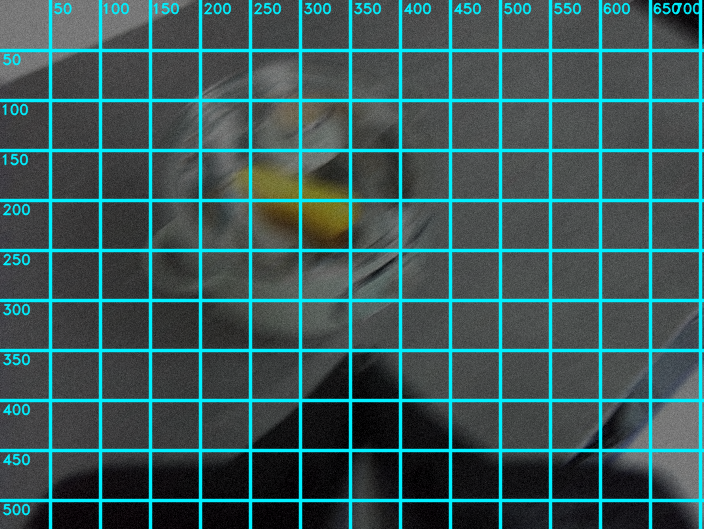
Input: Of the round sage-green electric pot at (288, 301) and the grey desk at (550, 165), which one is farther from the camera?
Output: grey desk
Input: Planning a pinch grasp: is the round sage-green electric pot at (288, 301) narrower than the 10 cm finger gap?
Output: no
